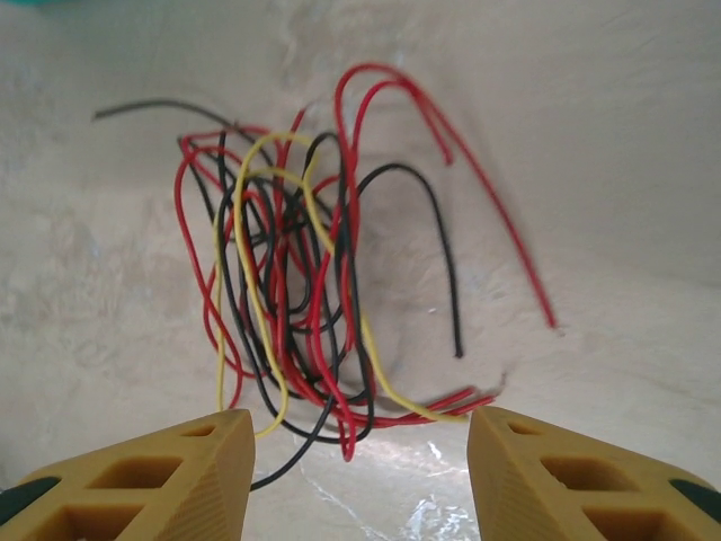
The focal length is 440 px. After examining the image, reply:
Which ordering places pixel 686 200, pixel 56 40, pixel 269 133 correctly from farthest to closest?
pixel 56 40 > pixel 269 133 > pixel 686 200

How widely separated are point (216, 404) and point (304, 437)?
2.60 inches

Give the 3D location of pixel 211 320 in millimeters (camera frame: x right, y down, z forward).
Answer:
(-93, 34, 282)

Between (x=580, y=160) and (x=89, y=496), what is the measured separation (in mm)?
206

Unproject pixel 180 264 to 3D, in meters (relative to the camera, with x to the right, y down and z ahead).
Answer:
(-0.118, -0.002, 0.294)

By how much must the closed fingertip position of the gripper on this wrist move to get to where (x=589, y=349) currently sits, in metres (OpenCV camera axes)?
(0.100, 0.002, 0.098)

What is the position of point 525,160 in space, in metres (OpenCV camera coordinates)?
(0.078, -0.050, 0.205)

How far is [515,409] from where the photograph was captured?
0.204 m

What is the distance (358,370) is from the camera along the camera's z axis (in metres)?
0.238

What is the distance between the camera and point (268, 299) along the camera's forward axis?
236 millimetres

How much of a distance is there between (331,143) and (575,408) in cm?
18.0

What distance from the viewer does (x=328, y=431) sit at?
0.802ft

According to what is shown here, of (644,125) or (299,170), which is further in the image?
(299,170)

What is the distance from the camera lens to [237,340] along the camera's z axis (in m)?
0.273

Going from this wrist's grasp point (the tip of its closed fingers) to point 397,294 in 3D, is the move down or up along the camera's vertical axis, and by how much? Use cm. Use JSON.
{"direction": "up", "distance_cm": 2.0}

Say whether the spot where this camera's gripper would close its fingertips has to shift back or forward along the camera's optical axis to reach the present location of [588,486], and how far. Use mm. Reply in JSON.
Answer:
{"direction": "back", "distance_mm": 22}

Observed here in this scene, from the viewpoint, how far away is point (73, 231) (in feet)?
1.128

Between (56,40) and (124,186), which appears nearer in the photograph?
(124,186)

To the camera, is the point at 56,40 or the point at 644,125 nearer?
the point at 644,125

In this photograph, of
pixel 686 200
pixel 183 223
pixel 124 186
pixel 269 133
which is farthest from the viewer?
pixel 124 186

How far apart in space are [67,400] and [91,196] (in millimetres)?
159

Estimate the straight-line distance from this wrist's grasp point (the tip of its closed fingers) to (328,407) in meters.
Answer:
0.135

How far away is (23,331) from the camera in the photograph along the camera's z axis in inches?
14.53

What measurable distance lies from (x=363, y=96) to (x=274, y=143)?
6.0cm

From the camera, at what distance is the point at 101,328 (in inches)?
12.87

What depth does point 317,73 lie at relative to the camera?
0.832 feet

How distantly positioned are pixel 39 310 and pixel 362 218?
0.295 m
